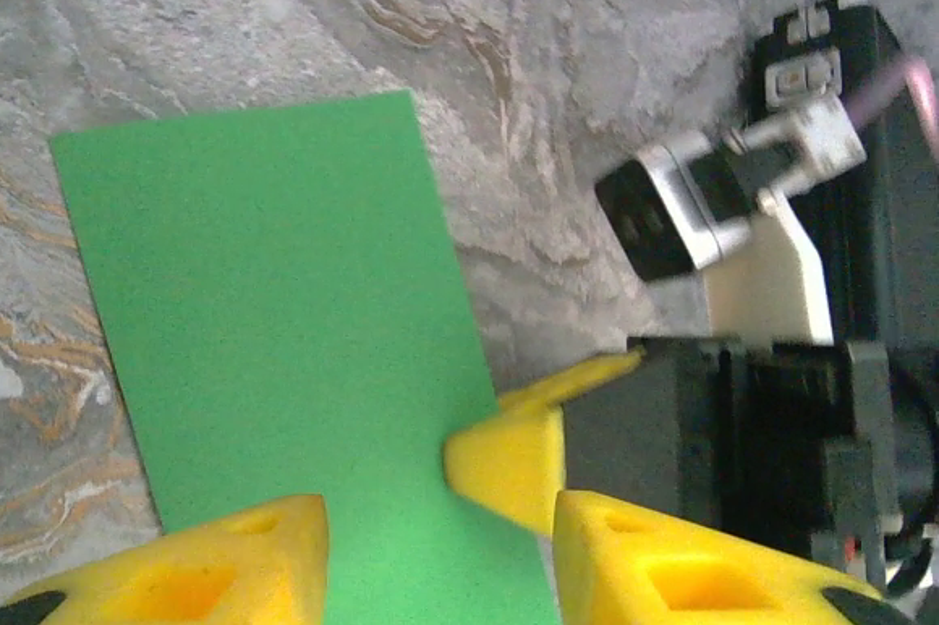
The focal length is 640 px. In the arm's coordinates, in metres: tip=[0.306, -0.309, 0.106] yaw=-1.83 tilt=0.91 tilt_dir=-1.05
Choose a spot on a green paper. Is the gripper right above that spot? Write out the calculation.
Green paper: at (276, 321)
Where the gripper would land: (205, 469)
Error right in the picture ≈ 0.015 m
Error up in the picture ≈ 0.037 m
Picture right, in the arm's axes = (cos(yaw), sin(yaw)) = (cos(-1.83), sin(-1.83)) = (-0.256, -0.967)
Picture up, in the arm's axes = (-sin(yaw), cos(yaw)) = (0.967, -0.256)
Move = error right * picture right + error up * picture up = 0.015 * (-0.256, -0.967) + 0.037 * (0.967, -0.256) = (0.032, -0.024) m
Goal = tip + move = (0.306, -0.309) + (0.032, -0.024) = (0.338, -0.333) m
Distance to move = sqrt(0.032^2 + (-0.024)^2) = 0.040 m
Lined up (within 0.02 m)? 0.040 >= 0.02, so no
